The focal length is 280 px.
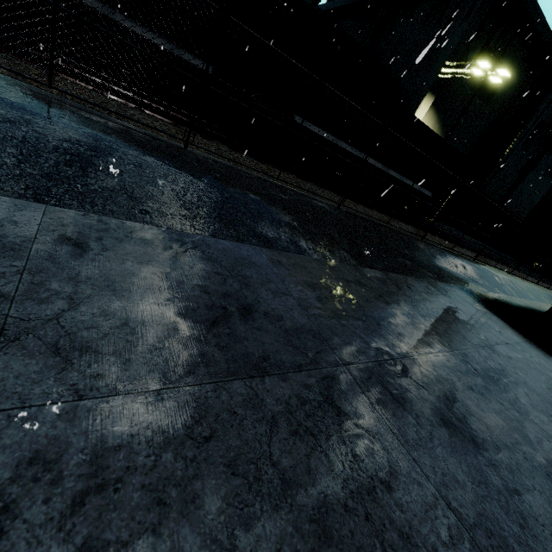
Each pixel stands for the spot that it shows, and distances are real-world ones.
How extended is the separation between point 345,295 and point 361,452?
1.34 meters

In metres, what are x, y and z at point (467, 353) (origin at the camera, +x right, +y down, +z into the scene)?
(1.64, 0.66, 2.36)

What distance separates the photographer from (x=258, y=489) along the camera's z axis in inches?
31.3

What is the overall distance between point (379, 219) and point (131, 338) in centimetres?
843

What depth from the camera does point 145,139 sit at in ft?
15.1

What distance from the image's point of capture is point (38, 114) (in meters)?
3.29

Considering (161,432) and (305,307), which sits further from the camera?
(305,307)

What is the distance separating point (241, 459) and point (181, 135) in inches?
245

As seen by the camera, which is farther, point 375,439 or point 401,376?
point 401,376

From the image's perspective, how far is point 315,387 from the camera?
1.24m

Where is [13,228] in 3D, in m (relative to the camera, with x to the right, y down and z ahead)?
(-1.20, -0.22, 1.26)

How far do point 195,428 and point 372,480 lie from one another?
649mm

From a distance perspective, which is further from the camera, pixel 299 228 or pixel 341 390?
pixel 299 228

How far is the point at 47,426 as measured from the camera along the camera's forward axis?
2.33 ft

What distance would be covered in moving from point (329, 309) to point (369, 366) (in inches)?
19.7

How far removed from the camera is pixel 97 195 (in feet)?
9.02

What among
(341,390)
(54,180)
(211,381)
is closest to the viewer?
(211,381)

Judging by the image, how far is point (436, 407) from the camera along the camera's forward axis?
4.94 ft

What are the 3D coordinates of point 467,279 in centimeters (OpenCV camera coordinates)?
(633, 10, 911)

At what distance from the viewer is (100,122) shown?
4.23 m

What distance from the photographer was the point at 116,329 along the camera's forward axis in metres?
1.04

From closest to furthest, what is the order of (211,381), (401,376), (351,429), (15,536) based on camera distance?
(15,536) → (211,381) → (351,429) → (401,376)

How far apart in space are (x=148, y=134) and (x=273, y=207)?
2.74 metres
